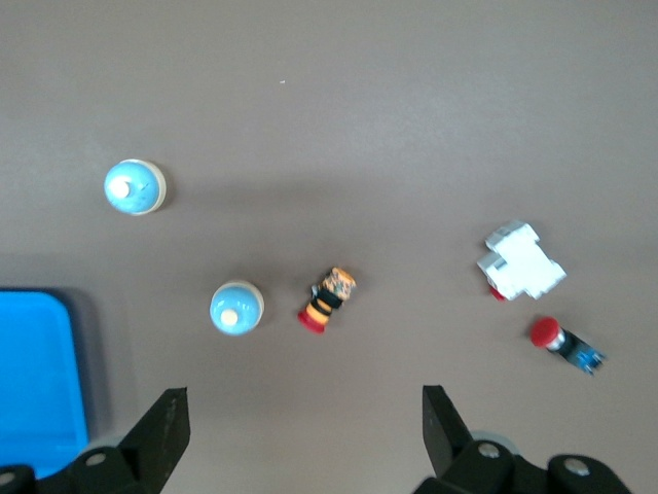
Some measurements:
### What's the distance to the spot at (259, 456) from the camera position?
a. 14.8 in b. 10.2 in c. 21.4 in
c. 21.4 in

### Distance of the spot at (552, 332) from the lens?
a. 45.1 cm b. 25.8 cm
a. 45.1 cm

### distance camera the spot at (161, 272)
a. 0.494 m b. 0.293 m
a. 0.494 m

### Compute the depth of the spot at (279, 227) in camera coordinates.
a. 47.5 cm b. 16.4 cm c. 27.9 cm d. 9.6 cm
a. 47.5 cm

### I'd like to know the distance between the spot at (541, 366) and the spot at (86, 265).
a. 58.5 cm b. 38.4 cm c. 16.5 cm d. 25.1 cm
a. 58.5 cm

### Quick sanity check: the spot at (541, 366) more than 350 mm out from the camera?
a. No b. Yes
b. Yes

